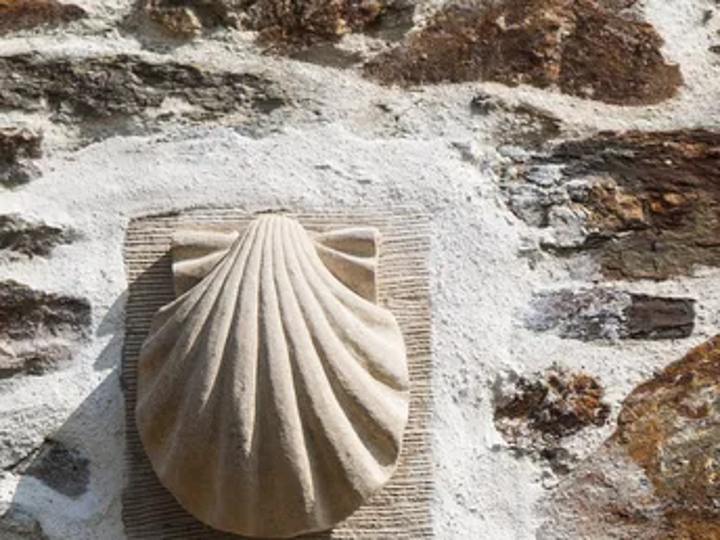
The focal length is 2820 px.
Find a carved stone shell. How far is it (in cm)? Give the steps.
Location: (275, 377)
Endpoints: (266, 536), (279, 214)
Size in the image = sqrt((279 - 266)^2 + (536 - 214)^2) = 322 px
True size ≈ 22.3 cm
Depth = focal length * true size / size in the image = 2820 * 22.3 / 322 = 195.3 cm
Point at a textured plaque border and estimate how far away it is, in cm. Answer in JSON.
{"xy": [377, 515], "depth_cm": 199.6}
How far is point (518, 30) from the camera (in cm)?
210.0
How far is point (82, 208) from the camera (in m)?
2.080
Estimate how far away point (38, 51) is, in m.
2.113
